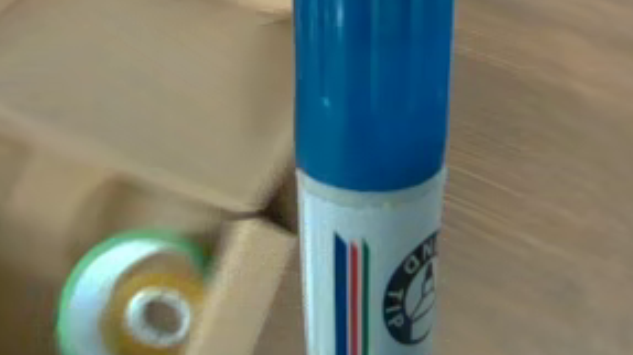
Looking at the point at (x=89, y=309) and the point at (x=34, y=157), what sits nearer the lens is the point at (x=89, y=309).
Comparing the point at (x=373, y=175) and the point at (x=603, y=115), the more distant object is the point at (x=603, y=115).
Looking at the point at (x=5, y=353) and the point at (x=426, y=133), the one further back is the point at (x=5, y=353).
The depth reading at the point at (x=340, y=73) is 6.8 cm.
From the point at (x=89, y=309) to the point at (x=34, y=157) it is 12.0 cm.
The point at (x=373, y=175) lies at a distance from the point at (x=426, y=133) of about 0.7 cm.
